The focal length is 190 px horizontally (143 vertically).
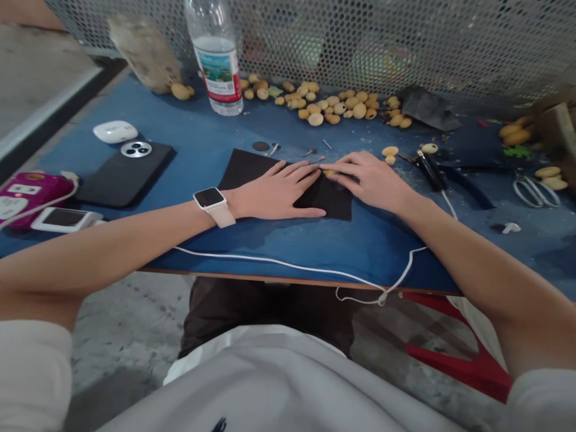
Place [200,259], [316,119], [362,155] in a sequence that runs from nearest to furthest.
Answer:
1. [200,259]
2. [362,155]
3. [316,119]

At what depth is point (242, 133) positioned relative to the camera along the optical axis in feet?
1.231

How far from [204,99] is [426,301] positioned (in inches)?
60.92

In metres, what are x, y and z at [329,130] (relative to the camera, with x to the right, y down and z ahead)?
(0.089, -0.244, 0.411)

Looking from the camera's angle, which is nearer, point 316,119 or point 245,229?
point 245,229

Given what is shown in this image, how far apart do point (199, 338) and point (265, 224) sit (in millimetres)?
392

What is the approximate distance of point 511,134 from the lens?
438 millimetres

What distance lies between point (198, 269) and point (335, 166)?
289mm

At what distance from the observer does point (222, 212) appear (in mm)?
226

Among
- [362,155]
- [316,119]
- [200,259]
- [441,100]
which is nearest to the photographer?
[200,259]

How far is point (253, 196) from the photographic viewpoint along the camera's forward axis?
25.6 centimetres

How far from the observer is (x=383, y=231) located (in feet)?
1.012

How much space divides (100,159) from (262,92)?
36.0 centimetres

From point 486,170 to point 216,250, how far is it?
0.588 m

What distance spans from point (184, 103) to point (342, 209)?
434 millimetres

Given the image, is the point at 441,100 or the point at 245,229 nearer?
the point at 245,229

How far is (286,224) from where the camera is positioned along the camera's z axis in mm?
291

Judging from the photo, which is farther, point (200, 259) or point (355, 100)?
point (355, 100)

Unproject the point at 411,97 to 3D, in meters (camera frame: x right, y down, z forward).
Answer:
(0.289, -0.366, 0.445)

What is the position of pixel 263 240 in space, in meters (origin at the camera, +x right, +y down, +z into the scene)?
(-0.036, 0.049, 0.273)

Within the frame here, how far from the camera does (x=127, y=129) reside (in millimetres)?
319

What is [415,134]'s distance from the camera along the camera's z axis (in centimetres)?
44.2

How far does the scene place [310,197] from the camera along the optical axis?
314 mm
